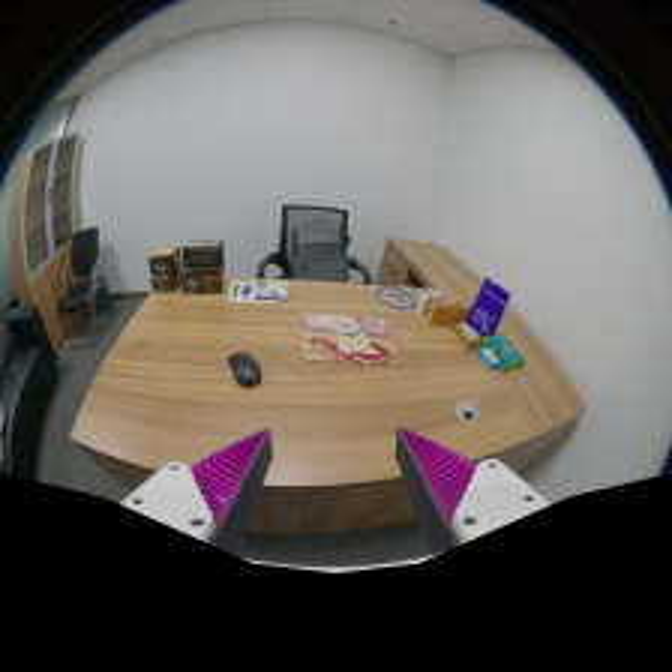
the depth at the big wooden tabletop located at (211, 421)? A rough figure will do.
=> about 45 cm
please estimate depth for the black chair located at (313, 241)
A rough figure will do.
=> about 145 cm
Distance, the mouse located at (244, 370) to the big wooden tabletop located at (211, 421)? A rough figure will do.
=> about 14 cm
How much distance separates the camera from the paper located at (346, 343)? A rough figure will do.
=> about 71 cm
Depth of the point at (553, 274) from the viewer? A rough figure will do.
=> about 88 cm
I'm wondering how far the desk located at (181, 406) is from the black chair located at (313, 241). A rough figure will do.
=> about 122 cm
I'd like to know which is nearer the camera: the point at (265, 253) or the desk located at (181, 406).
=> the desk located at (181, 406)
